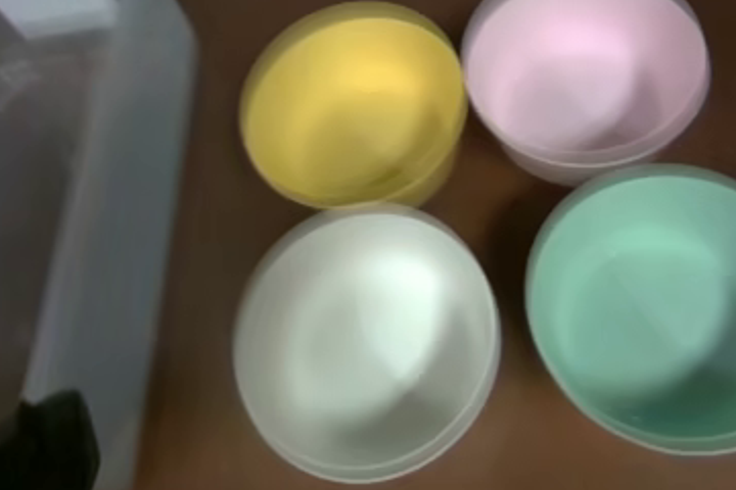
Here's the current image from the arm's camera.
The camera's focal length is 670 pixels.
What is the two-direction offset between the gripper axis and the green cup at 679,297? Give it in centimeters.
Right by 12.6 cm, then down by 11.0 cm.

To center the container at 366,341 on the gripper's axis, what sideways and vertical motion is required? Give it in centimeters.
Left by 2.5 cm, then down by 14.2 cm.

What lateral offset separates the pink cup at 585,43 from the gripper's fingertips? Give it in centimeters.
Right by 9.8 cm.

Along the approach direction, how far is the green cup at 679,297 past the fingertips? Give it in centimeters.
19.5 cm.

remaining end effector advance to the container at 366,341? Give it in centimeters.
20.1 cm.

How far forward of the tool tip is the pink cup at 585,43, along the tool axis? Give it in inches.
12.3 in.

